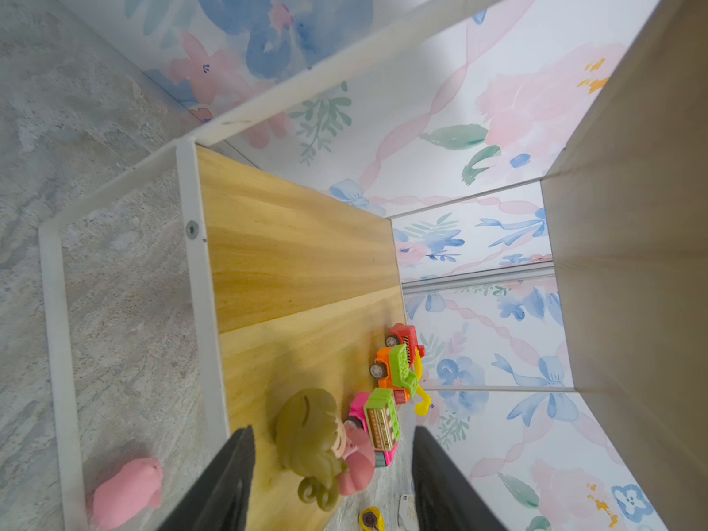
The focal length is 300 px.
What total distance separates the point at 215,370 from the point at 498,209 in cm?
60.2

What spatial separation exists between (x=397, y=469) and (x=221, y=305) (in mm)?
755

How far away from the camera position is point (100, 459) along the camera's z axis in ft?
0.651

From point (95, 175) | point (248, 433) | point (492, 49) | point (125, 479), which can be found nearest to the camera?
point (248, 433)

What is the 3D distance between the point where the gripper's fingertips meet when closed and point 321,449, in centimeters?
4.1

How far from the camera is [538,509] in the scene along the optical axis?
2.373 ft

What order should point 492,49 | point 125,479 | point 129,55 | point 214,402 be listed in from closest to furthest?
point 214,402 → point 125,479 → point 129,55 → point 492,49

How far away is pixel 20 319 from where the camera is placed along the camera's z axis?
0.173 meters

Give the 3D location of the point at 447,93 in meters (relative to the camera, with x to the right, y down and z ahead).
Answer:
(0.105, -0.185, 0.354)

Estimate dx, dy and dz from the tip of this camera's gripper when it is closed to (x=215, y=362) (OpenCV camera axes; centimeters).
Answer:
(-5.1, -1.5, 2.8)

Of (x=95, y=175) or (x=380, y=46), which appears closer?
(x=380, y=46)

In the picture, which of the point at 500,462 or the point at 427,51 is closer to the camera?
the point at 427,51

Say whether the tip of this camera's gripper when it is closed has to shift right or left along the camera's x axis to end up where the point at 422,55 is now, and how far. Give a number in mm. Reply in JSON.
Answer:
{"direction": "right", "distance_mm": 76}

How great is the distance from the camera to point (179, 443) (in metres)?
0.253

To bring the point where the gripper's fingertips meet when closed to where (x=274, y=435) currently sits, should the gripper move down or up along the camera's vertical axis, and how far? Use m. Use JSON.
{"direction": "down", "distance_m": 0.027}

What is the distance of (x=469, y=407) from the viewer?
0.842 m

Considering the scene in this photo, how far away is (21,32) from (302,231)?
24.4cm

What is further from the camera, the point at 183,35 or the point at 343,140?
the point at 343,140

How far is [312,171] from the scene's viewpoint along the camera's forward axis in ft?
1.513

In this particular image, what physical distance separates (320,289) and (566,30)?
332 mm

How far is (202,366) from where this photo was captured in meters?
0.122

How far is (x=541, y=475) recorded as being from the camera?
74.0cm

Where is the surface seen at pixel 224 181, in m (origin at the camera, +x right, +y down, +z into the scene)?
(-0.062, -0.037, 0.137)

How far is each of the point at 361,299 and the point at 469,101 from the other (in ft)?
0.875

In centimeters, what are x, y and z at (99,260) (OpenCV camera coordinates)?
(-20.1, -0.3, 21.9)

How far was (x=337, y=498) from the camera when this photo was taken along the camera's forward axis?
0.135 meters

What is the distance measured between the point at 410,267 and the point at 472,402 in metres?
0.389
